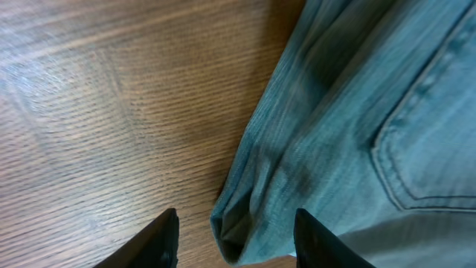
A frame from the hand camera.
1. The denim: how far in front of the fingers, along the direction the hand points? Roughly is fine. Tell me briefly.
Still 43 millimeters.
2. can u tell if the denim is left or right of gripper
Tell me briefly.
My answer: right.
